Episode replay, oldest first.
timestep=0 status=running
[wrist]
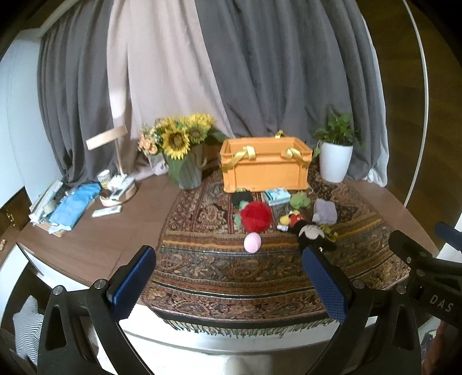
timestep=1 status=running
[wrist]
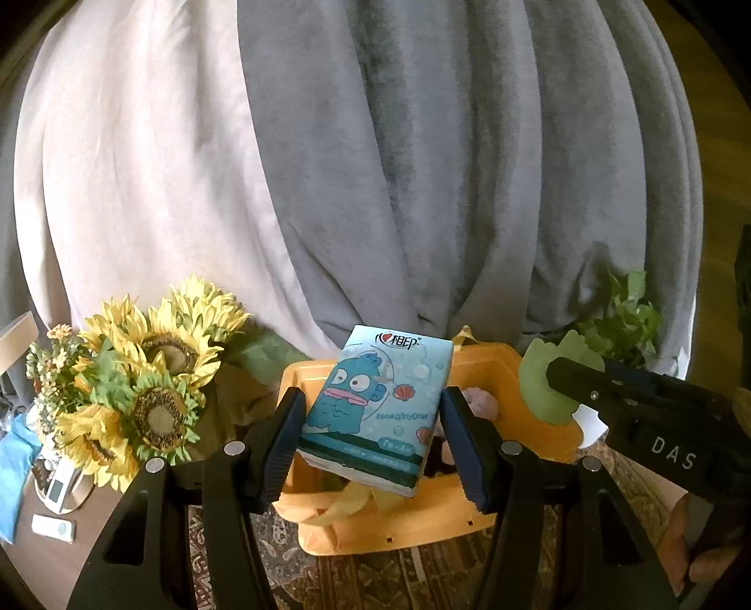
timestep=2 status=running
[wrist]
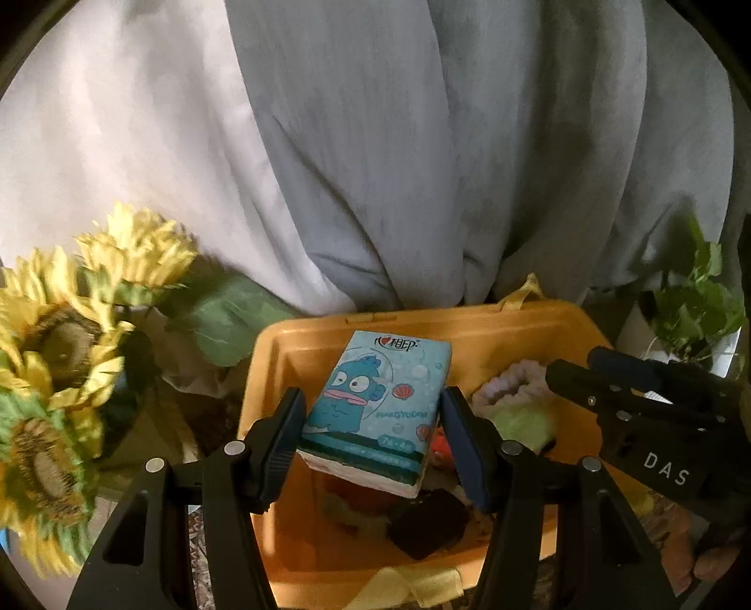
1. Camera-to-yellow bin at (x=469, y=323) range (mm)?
The z-distance from the camera to the yellow bin at (x=469, y=323) is 227 millimeters.
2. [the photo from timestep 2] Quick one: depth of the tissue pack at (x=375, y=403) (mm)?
From the lens, the tissue pack at (x=375, y=403) is about 112 millimeters away.
